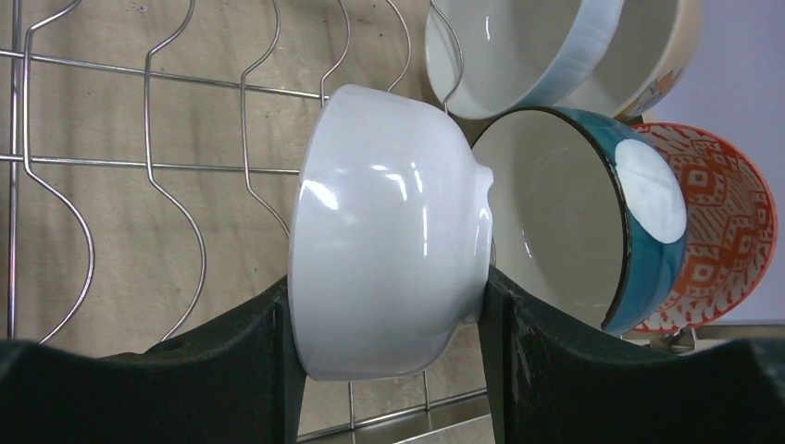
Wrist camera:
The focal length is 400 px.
**Question:** Which is more close to camera, the white bowl at (391, 242) or the cream-sided bowl at (650, 53)?
**Answer:** The white bowl

**Question:** How wide is the white bowl at (391, 242) from the gripper's point of view? No need to be exact.
**Answer:** Approx. 2 inches

**Question:** How long is the white bowl at (391, 242), measured along its longest visible side? No need to be exact.
**Answer:** Approx. 3 inches

